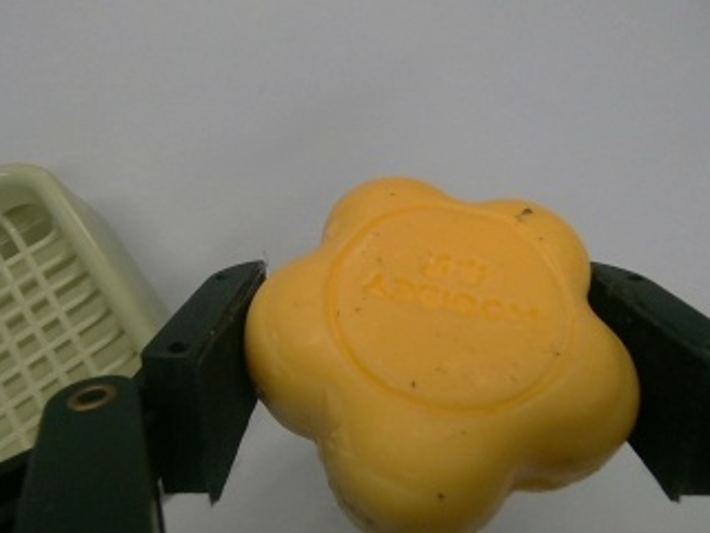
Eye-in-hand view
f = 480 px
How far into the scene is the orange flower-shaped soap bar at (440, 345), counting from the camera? 68 millimetres or so.
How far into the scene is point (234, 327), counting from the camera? 77 millimetres or so.
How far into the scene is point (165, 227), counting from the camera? 200 millimetres or so.
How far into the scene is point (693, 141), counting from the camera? 208 millimetres or so.
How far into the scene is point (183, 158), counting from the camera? 214 millimetres or so.
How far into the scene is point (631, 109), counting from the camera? 216 millimetres or so.
